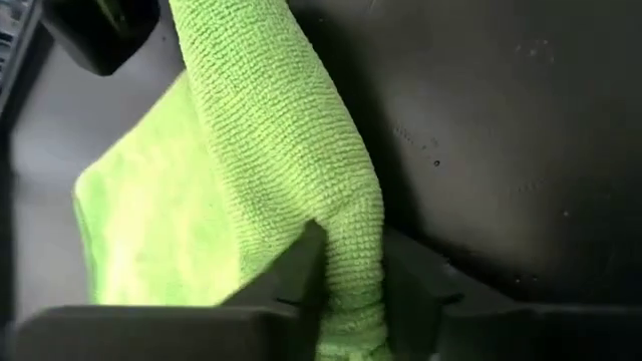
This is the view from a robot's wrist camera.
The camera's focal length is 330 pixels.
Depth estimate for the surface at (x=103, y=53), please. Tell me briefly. Estimated at 7.0 inches.
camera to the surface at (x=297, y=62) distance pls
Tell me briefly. It's roughly 4.4 inches from the lens.
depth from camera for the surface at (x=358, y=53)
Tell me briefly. 4.2 inches from the camera.
